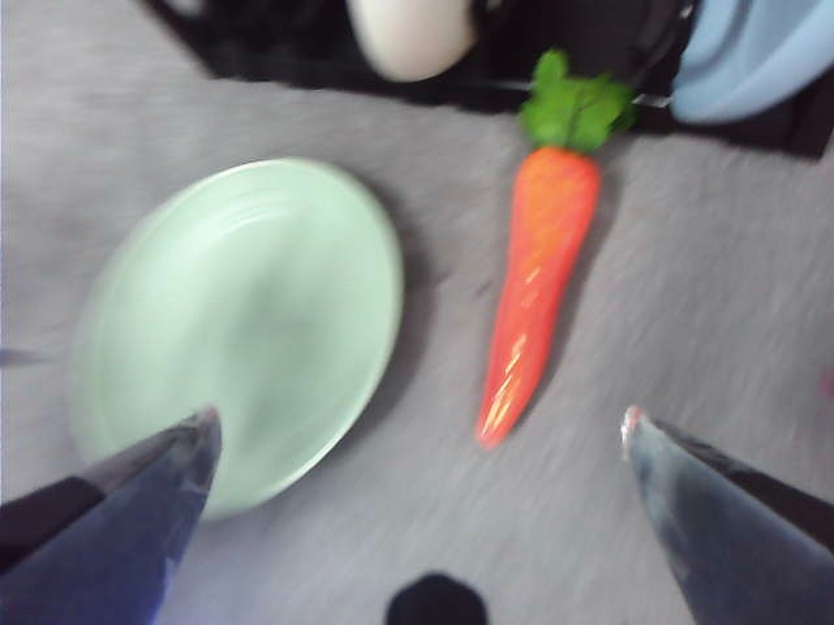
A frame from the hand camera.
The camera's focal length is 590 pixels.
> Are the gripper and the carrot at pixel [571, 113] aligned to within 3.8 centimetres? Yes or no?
No
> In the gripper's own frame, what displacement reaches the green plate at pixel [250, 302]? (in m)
Left by 0.106 metres; down by 0.051 metres; forward by 0.217 metres
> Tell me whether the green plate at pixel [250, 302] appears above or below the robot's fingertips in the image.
Above
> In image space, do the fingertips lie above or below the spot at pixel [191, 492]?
Above
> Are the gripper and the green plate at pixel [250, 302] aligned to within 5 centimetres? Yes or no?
No
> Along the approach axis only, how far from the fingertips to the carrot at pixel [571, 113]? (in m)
Approx. 0.176 metres
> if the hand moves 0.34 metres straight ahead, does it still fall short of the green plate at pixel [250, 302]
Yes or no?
No
